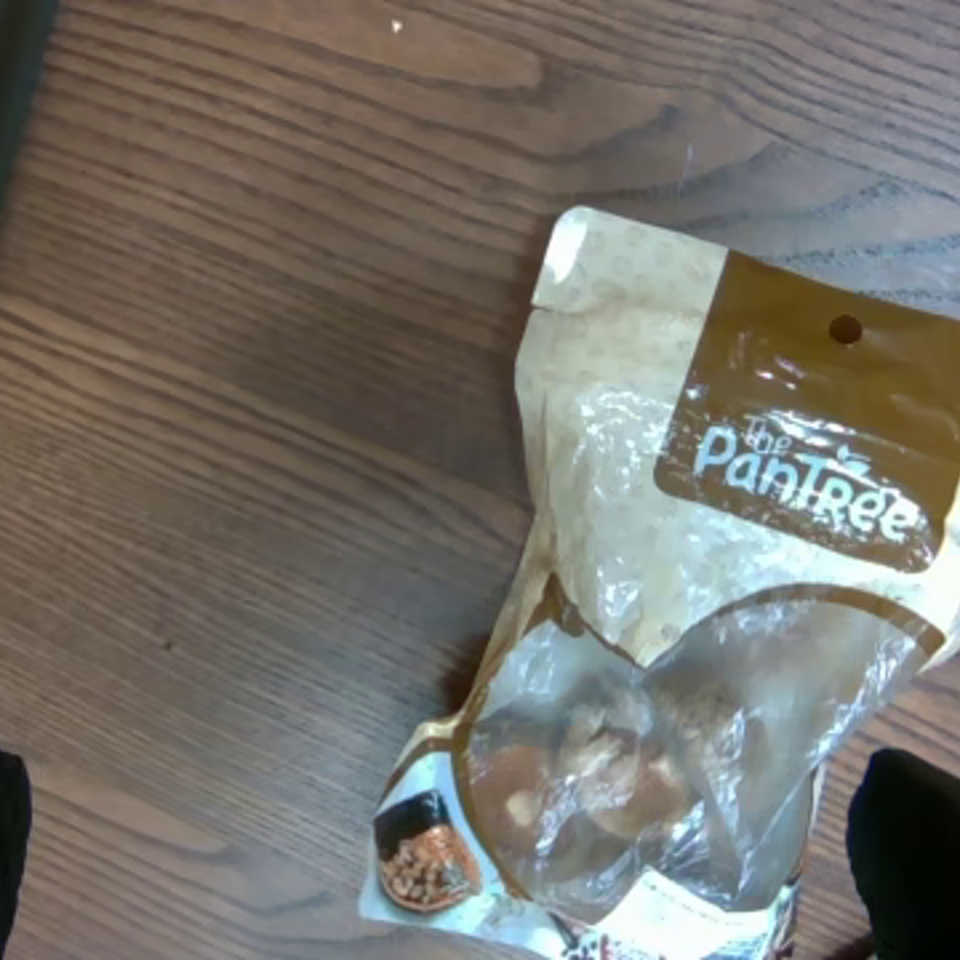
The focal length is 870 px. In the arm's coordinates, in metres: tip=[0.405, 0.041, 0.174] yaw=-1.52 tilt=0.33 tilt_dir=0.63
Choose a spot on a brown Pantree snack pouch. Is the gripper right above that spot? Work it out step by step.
Brown Pantree snack pouch: at (820, 465)
Spot straight below the gripper: (531, 505)
Offset right in the picture ≈ 0.072 m
Offset up in the picture ≈ 0.017 m
Picture right, in the arm's axes = (cos(yaw), sin(yaw)) = (cos(-1.52), sin(-1.52)) = (0.051, -0.999)
Picture up, in the arm's axes = (-sin(yaw), cos(yaw)) = (0.999, 0.051)
Move = offset right * picture right + offset up * picture up = 0.072 * (0.051, -0.999) + 0.017 * (0.999, 0.051) = (0.021, -0.071) m
New position = tip + move = (0.405, 0.041) + (0.021, -0.071) = (0.426, -0.030) m
Length of the move = sqrt(0.021^2 + (-0.071)^2) = 0.074 m
Lined up (within 0.02 m)? 0.074 >= 0.02, so no
